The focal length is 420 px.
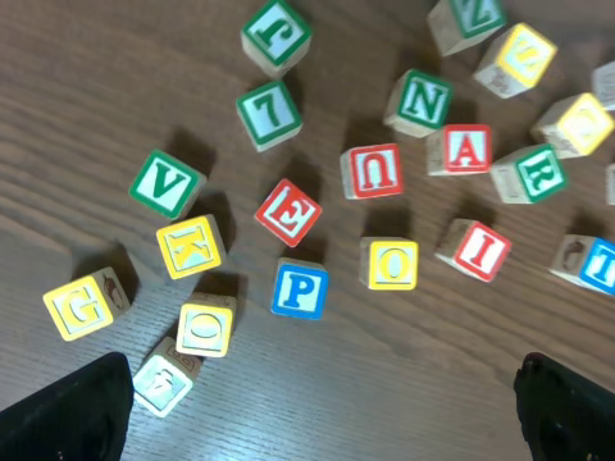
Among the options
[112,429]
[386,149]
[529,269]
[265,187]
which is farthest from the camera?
[529,269]

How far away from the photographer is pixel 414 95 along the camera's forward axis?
0.807ft

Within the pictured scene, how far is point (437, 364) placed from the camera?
291 millimetres

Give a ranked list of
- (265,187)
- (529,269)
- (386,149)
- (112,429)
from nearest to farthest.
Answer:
(112,429)
(386,149)
(265,187)
(529,269)

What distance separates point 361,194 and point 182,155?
116 mm

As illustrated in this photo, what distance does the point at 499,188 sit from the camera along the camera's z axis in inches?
11.12

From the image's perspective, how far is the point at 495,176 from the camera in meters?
0.28

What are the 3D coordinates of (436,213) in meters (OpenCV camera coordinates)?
(0.088, -0.012, 0.283)

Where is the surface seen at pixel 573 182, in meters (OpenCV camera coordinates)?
(0.191, -0.035, 0.291)

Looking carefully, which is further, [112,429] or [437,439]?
[437,439]

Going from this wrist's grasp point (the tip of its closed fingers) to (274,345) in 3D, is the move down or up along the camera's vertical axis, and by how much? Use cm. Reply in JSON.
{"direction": "down", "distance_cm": 4.3}

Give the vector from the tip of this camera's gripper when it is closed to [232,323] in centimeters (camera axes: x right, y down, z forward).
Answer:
(-4.7, 2.2, 15.7)

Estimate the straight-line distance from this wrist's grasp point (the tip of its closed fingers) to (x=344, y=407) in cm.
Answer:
21.3

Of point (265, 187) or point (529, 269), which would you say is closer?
point (265, 187)

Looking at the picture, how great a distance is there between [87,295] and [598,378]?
35.8cm

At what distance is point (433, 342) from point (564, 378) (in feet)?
0.73

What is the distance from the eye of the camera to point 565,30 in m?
0.28

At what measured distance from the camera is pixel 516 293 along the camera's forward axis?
0.29 metres

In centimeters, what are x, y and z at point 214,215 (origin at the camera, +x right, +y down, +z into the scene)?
(-6.0, -1.0, 27.1)

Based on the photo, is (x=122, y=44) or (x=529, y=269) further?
(x=529, y=269)

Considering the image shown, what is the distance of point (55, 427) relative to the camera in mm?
71

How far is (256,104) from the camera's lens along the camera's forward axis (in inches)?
9.39

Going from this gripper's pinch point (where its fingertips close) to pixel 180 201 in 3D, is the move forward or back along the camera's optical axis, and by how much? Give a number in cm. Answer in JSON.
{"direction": "forward", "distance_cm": 14.3}

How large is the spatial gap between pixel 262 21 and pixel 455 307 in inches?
8.78

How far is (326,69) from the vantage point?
0.886 ft

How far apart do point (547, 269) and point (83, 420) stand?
0.30 metres

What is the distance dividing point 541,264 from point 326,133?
18.0 centimetres
